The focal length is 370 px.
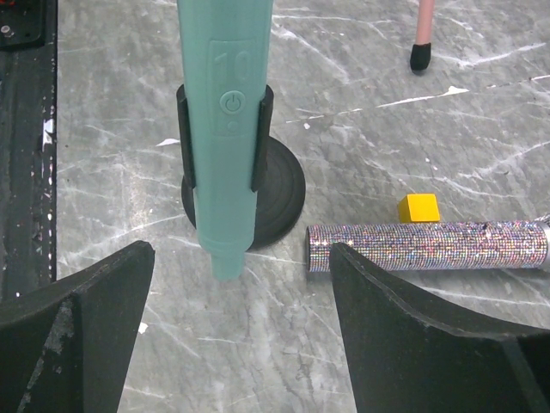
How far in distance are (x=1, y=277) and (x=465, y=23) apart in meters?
0.548

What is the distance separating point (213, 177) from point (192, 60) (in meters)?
0.052

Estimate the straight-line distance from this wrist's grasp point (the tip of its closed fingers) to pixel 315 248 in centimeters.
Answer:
16.3

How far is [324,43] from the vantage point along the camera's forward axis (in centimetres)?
41.9

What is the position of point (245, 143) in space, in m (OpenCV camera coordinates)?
(-0.013, -0.026, 0.156)

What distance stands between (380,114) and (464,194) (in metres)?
0.113

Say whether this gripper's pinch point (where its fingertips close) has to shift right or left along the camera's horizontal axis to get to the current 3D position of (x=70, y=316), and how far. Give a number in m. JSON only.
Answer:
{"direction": "left", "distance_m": 0.033}

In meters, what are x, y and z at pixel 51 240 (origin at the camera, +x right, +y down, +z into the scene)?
(-0.207, 0.031, 0.332)

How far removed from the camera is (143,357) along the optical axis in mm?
301

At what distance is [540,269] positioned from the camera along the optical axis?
0.313 m

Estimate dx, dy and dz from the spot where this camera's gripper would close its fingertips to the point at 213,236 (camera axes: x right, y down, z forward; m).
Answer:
(-0.017, -0.003, 0.045)

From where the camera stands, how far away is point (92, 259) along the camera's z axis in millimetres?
328

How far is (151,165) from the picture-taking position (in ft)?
1.187

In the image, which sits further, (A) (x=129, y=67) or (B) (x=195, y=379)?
(A) (x=129, y=67)

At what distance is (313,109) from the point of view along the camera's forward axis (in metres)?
0.389

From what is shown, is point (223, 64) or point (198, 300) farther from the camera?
point (198, 300)

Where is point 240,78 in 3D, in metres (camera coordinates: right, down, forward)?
(-0.013, -0.046, 0.134)

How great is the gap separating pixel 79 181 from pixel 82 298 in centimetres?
30.5

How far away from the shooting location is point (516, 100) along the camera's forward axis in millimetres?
398

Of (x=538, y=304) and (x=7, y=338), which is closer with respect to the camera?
(x=7, y=338)

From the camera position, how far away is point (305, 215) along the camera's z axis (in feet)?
1.143

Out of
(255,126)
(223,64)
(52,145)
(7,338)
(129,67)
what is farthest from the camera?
(129,67)

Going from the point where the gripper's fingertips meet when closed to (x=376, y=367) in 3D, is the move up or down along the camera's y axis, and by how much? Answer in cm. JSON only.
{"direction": "down", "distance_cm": 2.3}

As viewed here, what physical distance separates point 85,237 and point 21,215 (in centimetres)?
6.9

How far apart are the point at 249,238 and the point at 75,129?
0.906 ft

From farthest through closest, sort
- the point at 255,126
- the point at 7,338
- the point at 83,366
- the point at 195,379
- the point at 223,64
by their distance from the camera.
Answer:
the point at 195,379
the point at 255,126
the point at 223,64
the point at 83,366
the point at 7,338

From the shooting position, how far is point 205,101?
14.1cm
